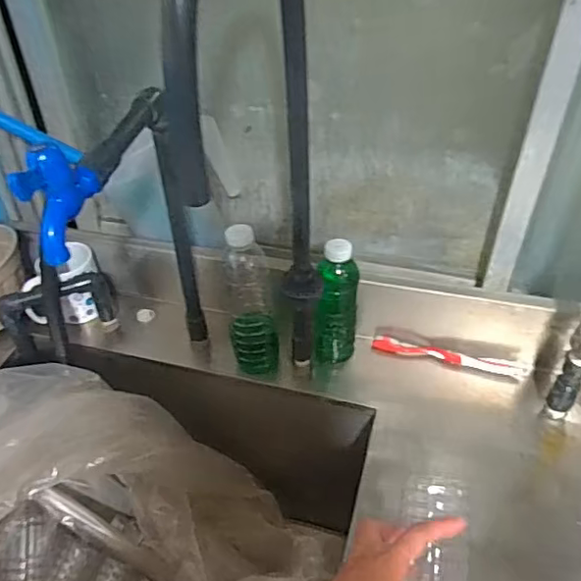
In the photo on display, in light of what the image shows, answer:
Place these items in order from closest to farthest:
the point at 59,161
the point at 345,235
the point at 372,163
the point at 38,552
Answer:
the point at 59,161
the point at 38,552
the point at 372,163
the point at 345,235

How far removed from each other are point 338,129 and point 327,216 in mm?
136

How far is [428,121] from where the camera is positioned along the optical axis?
2.442 feet

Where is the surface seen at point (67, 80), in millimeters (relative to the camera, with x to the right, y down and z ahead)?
(-333, -310, 835)

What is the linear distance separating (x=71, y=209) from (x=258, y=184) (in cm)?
46.2

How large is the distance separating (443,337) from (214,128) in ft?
1.399

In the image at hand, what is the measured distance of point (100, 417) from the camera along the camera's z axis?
21.75 inches

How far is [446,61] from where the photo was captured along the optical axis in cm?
69.8

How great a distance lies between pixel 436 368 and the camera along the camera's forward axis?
0.789 metres

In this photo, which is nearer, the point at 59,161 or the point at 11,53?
the point at 59,161

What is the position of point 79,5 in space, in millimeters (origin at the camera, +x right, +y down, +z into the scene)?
(-286, -385, 766)

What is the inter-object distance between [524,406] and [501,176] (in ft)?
0.972

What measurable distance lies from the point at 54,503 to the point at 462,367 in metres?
0.568

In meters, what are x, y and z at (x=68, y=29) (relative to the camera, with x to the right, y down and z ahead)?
(-0.313, -0.365, 0.793)

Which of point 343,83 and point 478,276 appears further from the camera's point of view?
point 478,276

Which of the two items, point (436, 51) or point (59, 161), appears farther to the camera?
point (436, 51)

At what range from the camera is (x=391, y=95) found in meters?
0.739

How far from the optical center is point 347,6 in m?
0.687

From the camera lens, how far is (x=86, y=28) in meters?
0.787

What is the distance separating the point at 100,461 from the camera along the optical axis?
0.574 m

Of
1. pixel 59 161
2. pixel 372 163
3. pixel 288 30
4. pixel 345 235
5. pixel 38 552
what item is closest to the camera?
pixel 59 161

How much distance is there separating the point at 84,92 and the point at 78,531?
0.630 metres

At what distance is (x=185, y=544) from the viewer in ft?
2.279
